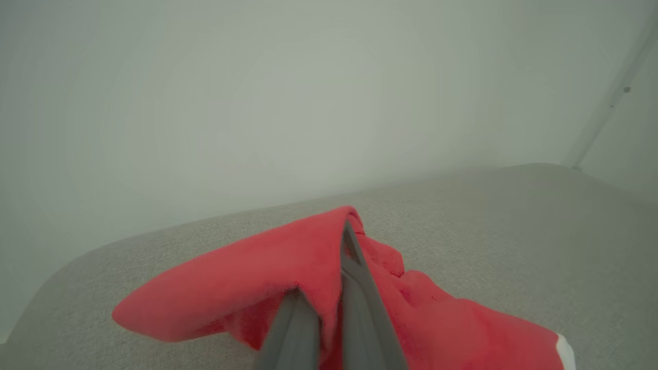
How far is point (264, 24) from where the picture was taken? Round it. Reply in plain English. Measured from the camera, point (264, 24) is 0.34 m away.
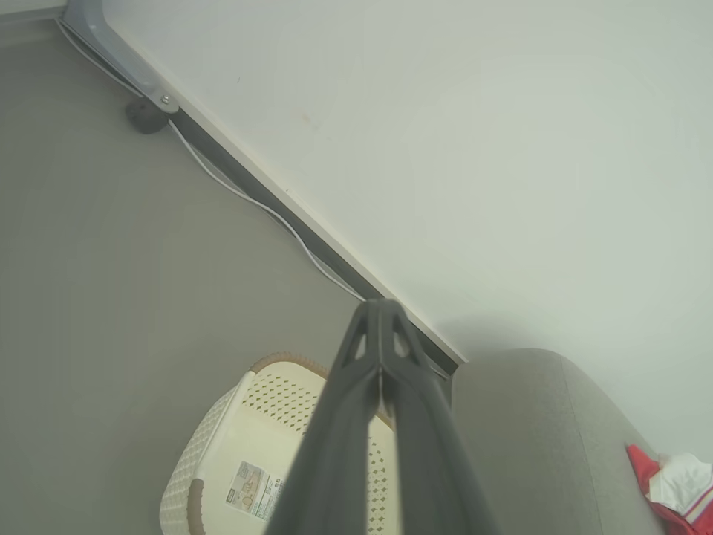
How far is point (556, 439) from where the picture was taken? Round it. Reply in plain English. Measured from the camera, point (556, 439) is 0.53 m away.
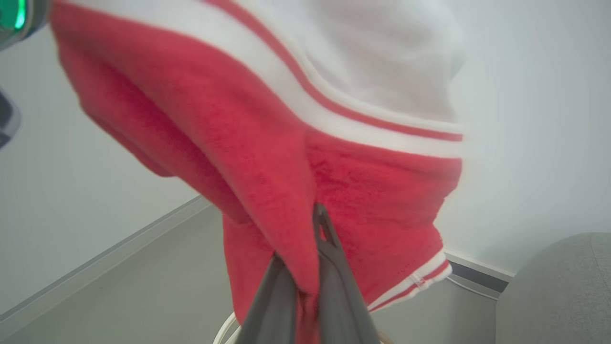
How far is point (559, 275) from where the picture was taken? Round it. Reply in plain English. Measured from the camera, point (559, 275) is 0.34 m away.
